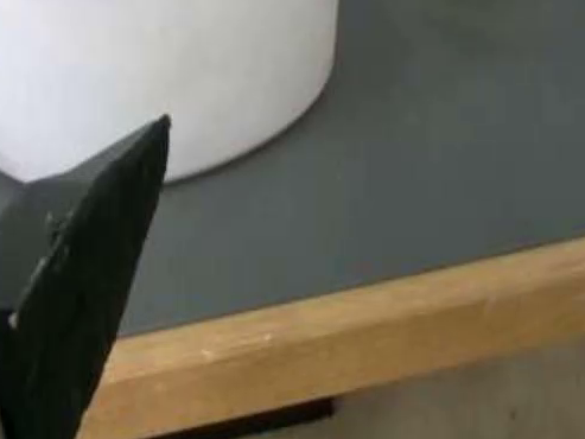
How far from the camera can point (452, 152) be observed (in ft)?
0.822

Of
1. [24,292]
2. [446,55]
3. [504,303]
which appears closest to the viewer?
[24,292]

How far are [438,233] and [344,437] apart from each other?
97.6 cm

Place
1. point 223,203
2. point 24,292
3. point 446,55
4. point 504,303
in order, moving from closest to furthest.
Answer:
point 24,292, point 504,303, point 223,203, point 446,55

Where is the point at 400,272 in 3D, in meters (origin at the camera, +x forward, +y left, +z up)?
(0.207, -0.039, -0.014)

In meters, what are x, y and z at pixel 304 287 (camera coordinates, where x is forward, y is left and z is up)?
(0.210, -0.005, -0.018)

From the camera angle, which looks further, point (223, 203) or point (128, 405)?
point (223, 203)

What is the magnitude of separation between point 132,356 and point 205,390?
2.7 cm

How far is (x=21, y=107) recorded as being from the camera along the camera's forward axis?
0.805ft

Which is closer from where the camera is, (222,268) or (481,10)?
(222,268)

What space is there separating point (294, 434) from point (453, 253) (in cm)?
100.5

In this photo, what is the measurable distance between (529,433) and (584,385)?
0.508 feet

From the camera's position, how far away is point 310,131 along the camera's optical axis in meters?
0.279

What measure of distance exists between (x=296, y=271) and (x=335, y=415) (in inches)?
39.49

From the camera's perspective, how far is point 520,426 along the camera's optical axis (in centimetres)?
109.1

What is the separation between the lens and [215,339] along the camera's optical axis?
8.12 inches

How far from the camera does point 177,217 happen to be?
246mm

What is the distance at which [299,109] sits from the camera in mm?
283

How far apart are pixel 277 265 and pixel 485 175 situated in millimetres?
92

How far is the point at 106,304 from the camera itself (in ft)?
0.342

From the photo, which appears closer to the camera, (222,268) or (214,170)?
(222,268)

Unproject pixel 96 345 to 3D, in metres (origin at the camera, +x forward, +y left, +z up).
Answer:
(0.102, 0.033, -0.016)

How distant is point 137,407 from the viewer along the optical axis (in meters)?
0.213
